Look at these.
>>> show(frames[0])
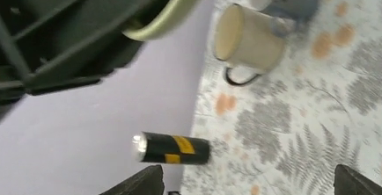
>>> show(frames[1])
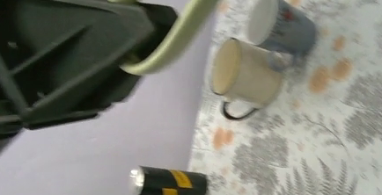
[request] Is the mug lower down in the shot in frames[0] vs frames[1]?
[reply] No
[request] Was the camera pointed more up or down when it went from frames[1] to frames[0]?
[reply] Down
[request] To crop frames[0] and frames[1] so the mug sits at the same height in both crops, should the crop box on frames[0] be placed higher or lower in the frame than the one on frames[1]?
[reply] Higher
